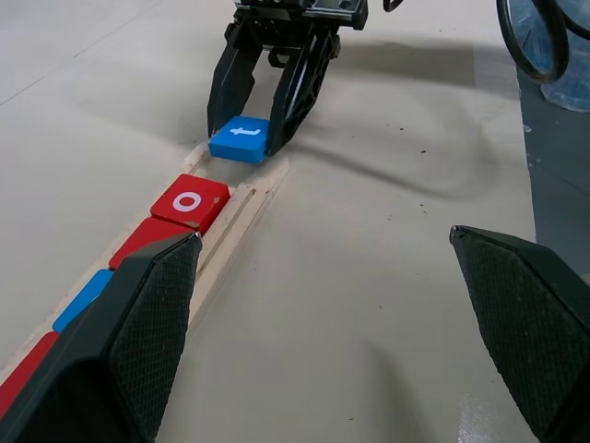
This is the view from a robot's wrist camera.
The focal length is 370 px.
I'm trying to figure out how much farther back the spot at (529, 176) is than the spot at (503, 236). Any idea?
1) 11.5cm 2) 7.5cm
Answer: 1
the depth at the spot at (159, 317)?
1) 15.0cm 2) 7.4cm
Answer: 2
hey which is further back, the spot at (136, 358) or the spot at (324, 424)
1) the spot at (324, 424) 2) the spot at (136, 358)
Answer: 1
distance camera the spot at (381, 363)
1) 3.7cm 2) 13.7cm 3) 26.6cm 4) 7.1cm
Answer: 2
